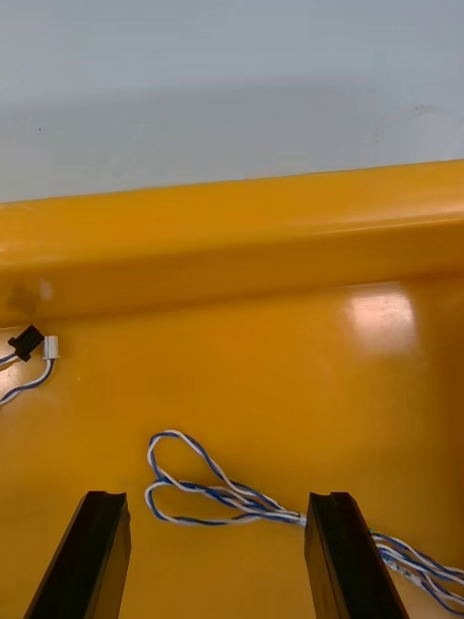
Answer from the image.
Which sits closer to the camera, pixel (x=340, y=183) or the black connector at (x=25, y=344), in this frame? Pixel (x=340, y=183)
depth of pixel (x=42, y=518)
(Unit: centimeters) About 13.8 cm
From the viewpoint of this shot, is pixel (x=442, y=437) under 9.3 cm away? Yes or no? No
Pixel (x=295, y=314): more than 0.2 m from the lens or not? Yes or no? No
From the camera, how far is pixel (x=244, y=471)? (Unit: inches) About 5.8 in
